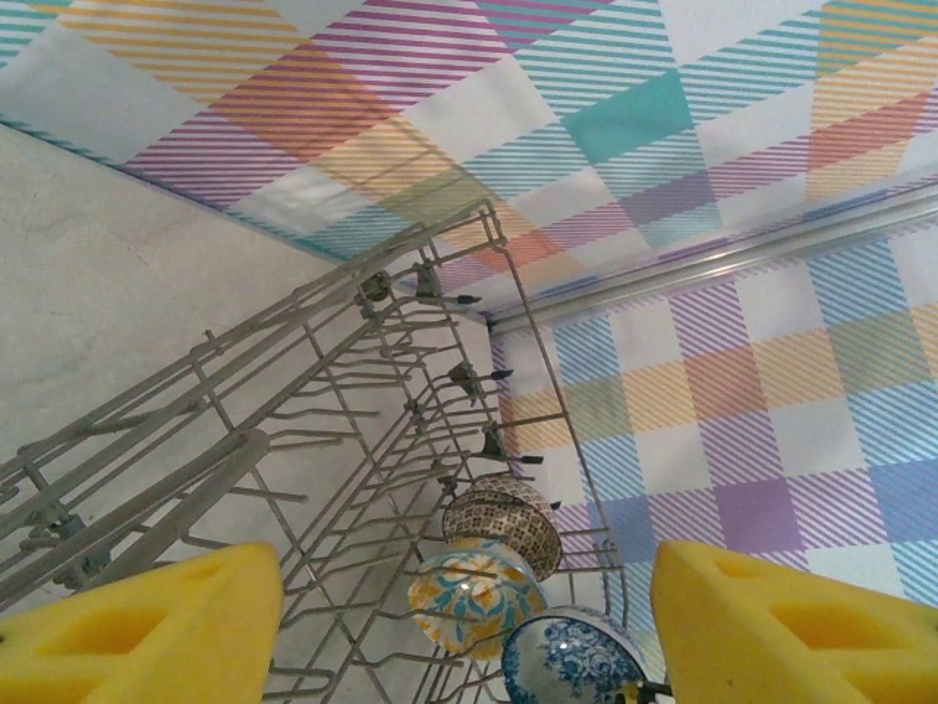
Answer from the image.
compared to the brown-patterned bowl located at (x=479, y=514), the rack located at (x=317, y=431) is more to the left in this shot.
From the camera's view, relative to the blue-and-white bowl located at (x=567, y=653), the rack located at (x=317, y=431) is on the left.
direction to move the floral bowl located at (x=463, y=609) to reach the rack located at (x=317, y=431), left or right: left
Along the image's vertical axis, the blue-and-white bowl located at (x=567, y=653) is displaced from the brown-patterned bowl located at (x=479, y=514) in this direction: down.
The way the rack located at (x=317, y=431) must go, vertically in the frame, to land at the blue-and-white bowl located at (x=567, y=653) is down.
The vertical direction in the picture that takes the floral bowl located at (x=463, y=609) to the rack located at (x=317, y=431) is up.
